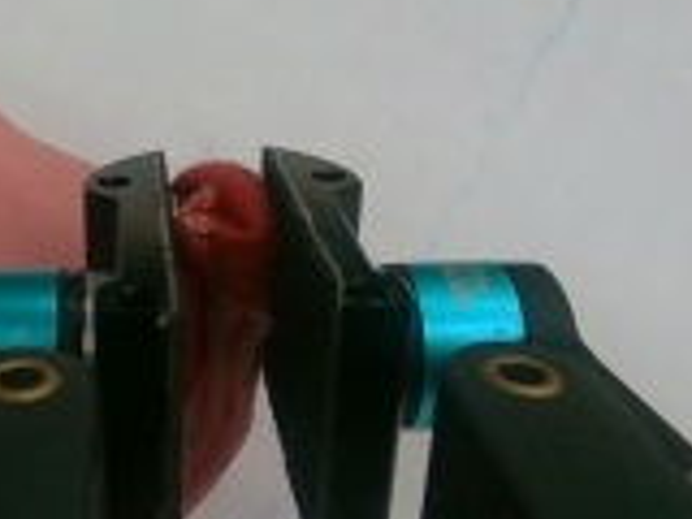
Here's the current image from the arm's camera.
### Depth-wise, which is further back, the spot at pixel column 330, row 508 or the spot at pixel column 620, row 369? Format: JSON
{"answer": "spot at pixel column 620, row 369"}

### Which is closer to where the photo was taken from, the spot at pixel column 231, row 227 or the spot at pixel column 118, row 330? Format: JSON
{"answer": "spot at pixel column 118, row 330"}

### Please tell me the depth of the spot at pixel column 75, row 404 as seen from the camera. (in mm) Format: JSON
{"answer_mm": 67}

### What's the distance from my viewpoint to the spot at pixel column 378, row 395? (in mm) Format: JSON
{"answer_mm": 84}

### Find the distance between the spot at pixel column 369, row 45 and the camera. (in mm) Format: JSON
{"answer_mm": 192}

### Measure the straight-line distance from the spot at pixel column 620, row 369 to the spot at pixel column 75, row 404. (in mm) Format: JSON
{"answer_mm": 118}

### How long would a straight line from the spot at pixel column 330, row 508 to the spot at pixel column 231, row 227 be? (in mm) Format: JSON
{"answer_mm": 31}

